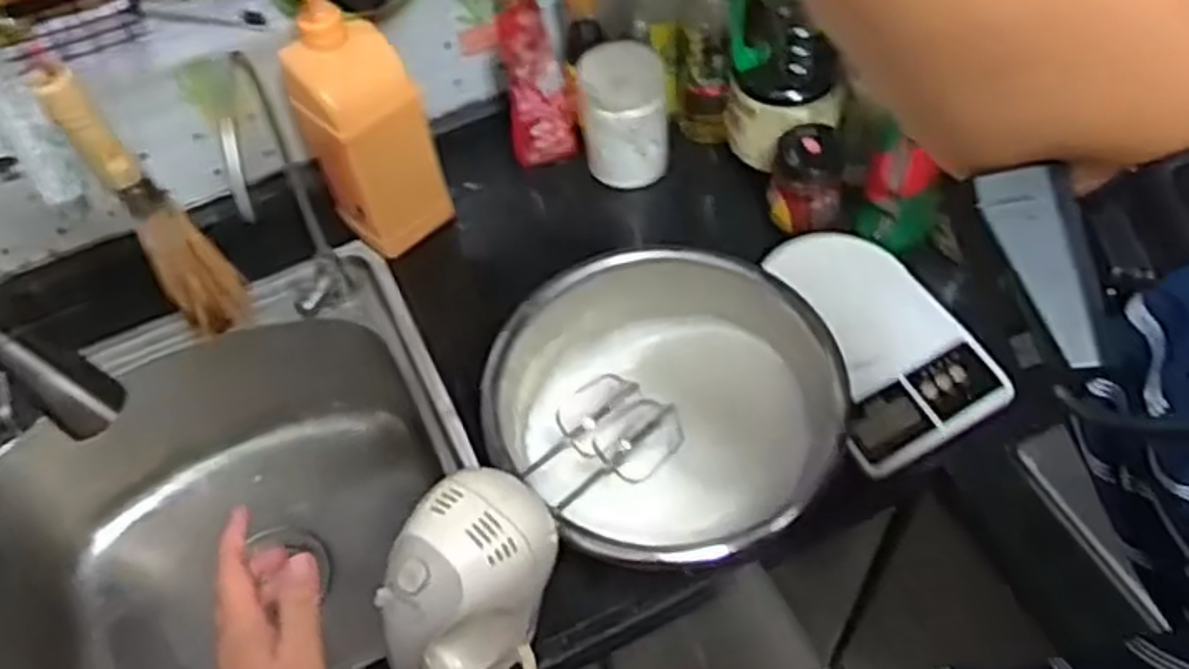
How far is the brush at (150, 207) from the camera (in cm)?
68.5
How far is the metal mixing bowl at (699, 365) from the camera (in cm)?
77.3
